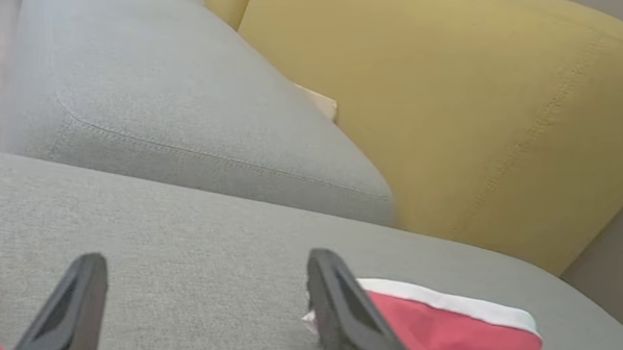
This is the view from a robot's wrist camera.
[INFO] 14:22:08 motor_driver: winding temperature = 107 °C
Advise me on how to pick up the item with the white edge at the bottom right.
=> Pinch it gently by its white edge and lift it slowly, keeping the gripper tips from snagging the surface beneath.
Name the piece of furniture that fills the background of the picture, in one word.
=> Sofa
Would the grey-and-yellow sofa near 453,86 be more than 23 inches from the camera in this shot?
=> yes
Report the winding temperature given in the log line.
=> The winding temperature is 107 °C.
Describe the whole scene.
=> A close view shows a grey upholstered surface with a rounded grey cushion or armrest at the upper left and a large yellow cushion behind. Two dark gripper fingers reach in from the bottom edge, and a red item with a white border lies by the right-hand one.
